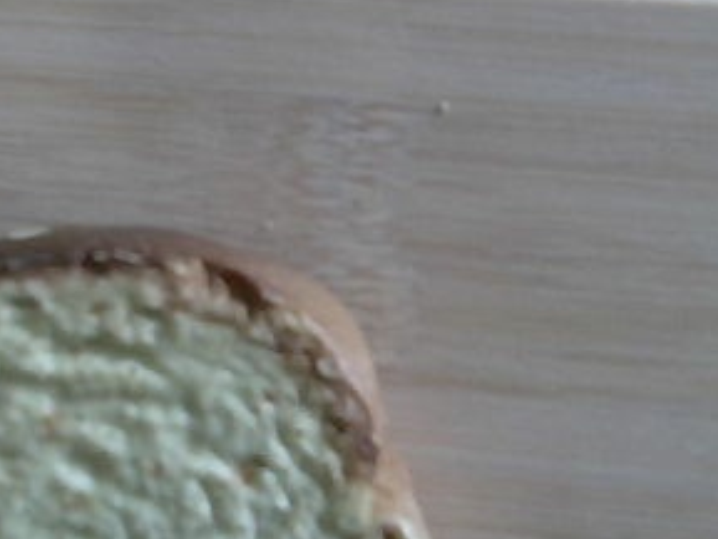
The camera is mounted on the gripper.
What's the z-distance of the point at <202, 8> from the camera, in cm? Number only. 15.5
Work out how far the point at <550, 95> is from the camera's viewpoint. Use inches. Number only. 6.1
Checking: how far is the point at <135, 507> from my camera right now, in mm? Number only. 133
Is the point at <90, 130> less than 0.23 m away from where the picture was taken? Yes.
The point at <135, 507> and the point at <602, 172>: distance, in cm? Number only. 7.4
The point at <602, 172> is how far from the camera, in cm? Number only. 15.5
